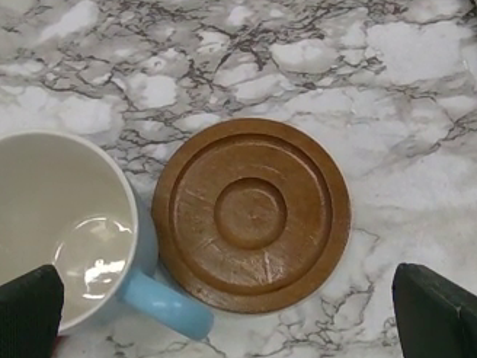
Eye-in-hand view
Question: Would the test x < width / 2 evaluate to true for the blue cup at (32, 221)?
Answer: yes

Question: Assuming grippers parked at each side edge of the image and the closer one picks things up, will the left gripper pick up the blue cup at (32, 221)?
Answer: yes

